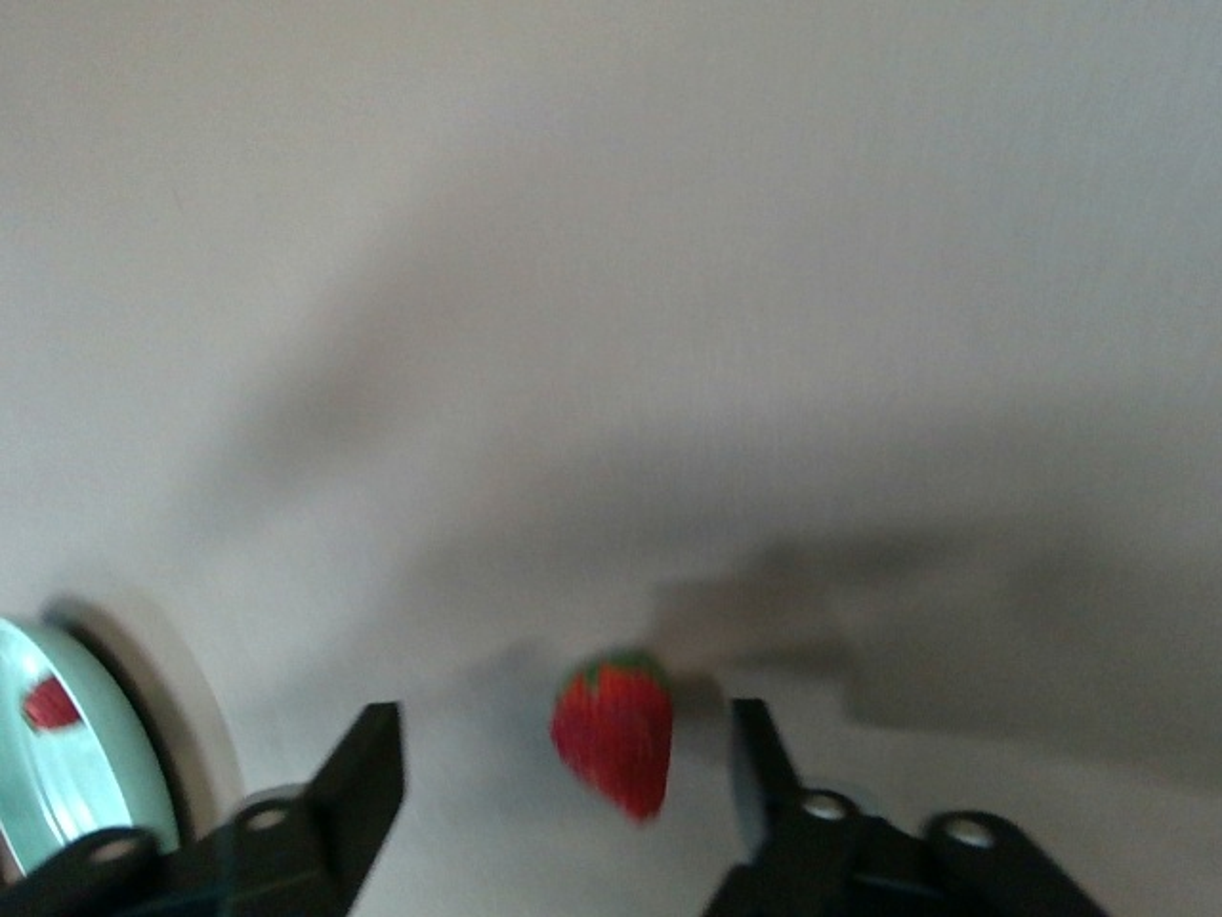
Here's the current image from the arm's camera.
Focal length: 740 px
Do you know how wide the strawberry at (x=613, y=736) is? 3.2 cm.
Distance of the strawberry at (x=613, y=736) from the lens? 18.1 cm.
